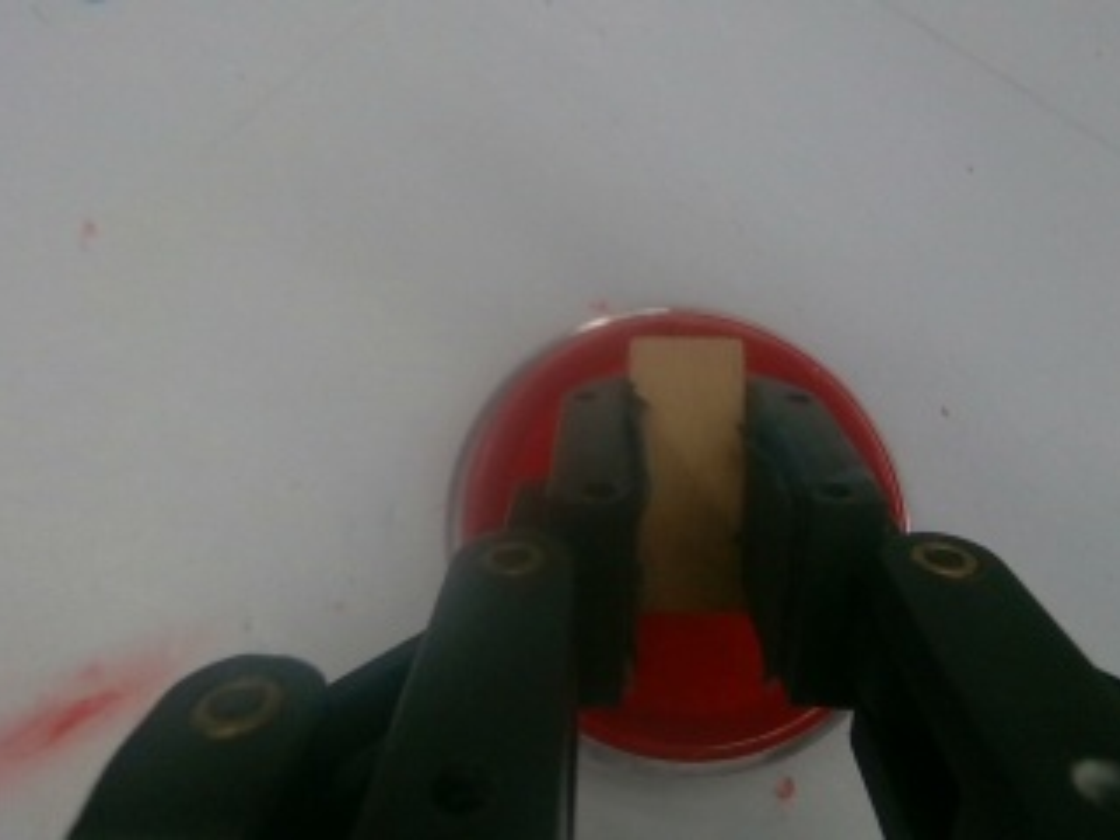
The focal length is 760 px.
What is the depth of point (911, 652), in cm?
6.5
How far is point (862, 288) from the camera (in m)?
0.163
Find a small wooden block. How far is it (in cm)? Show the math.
Pixel: (687, 372)
Endpoints: (687, 337), (687, 610)
Size in pixels = 610 - 337 = 273 px
Real size ≈ 3.6 cm
Depth = focal length · real size / size in pixels = 760 · 3.6 / 273 = 10.0 cm
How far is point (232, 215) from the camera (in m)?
0.151
